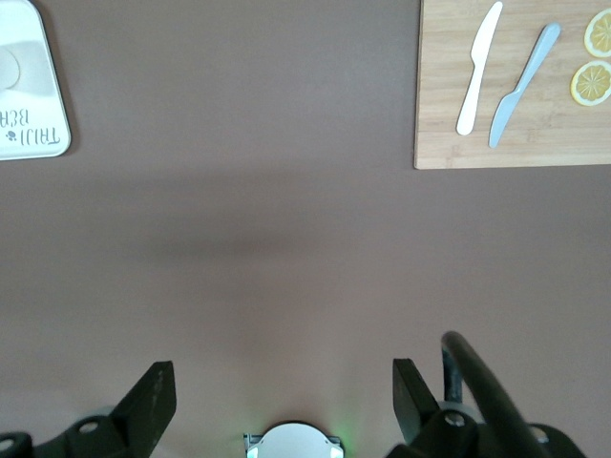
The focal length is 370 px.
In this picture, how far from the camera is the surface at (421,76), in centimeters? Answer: Depth: 52.0 centimeters.
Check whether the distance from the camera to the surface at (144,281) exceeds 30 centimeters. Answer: Yes
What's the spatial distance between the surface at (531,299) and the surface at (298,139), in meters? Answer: My estimate is 0.472 meters.
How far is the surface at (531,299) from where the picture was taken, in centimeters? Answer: Somewhere near 62.1 centimeters.
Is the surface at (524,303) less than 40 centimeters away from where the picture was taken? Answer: No
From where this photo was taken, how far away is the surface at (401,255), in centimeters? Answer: 60.5 centimeters or so.
